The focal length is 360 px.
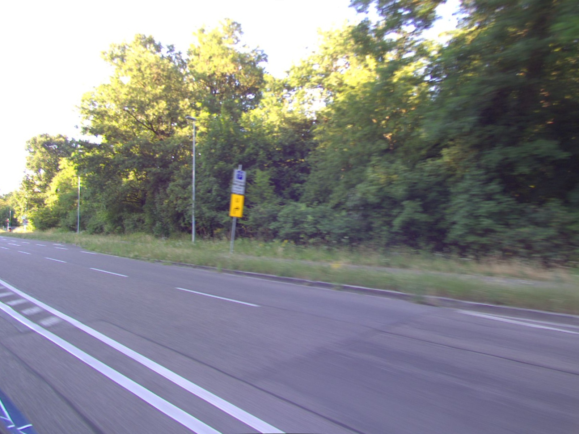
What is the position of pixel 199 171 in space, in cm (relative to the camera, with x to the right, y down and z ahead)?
(-631, -309, 2520)

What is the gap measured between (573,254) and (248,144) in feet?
62.1

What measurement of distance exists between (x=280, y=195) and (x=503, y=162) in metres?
14.6

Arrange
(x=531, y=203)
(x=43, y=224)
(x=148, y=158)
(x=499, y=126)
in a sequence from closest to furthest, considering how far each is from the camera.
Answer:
(x=499, y=126)
(x=531, y=203)
(x=148, y=158)
(x=43, y=224)

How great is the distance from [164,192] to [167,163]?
2.36m

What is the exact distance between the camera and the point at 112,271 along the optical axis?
1224 centimetres

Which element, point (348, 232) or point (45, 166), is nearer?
point (348, 232)

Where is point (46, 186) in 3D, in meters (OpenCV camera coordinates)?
(-51.69, -6.34, 75.46)

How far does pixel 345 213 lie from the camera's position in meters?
17.4

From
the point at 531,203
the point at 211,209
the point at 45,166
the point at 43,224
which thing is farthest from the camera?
the point at 45,166

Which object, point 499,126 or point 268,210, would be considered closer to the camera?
point 499,126

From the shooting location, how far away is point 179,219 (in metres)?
31.2

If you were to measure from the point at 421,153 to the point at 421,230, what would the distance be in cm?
403

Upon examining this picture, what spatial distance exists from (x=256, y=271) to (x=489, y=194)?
30.8 feet

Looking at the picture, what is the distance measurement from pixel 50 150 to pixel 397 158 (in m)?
83.2

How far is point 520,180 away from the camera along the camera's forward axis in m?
14.3

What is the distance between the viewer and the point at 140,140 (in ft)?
94.3

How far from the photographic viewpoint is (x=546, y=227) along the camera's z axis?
37.9ft

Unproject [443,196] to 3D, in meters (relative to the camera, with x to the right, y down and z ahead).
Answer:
(6.52, -0.85, 15.43)

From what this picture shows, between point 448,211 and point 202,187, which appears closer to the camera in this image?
point 448,211

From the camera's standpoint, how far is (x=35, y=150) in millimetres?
74066

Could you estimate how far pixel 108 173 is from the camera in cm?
3360

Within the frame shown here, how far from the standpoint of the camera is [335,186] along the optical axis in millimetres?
19521
